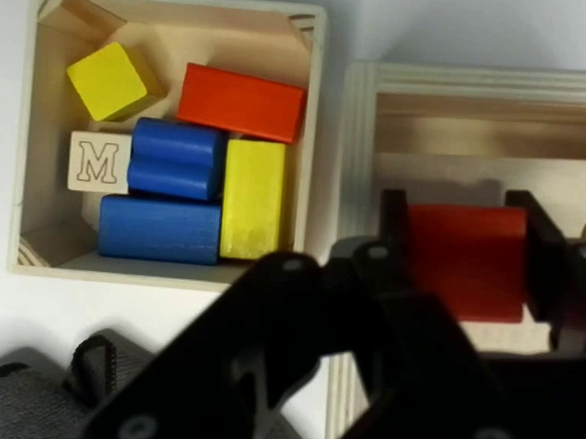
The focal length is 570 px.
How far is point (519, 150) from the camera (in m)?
0.281
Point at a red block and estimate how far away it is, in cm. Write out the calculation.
Pixel: (236, 102)
Endpoints: (235, 130), (247, 75)
Size in pixels = sqrt((247 - 235)^2 + (130 - 75)^2) = 56 px
Physical size ≈ 2.8 cm
Depth = focal length * physical size / size in pixels = 570 * 2.8 / 56 = 28.5 cm
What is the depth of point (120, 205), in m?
0.282
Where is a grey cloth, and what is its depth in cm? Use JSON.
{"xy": [9, 405], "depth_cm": 28.8}
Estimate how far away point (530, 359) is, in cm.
9.6
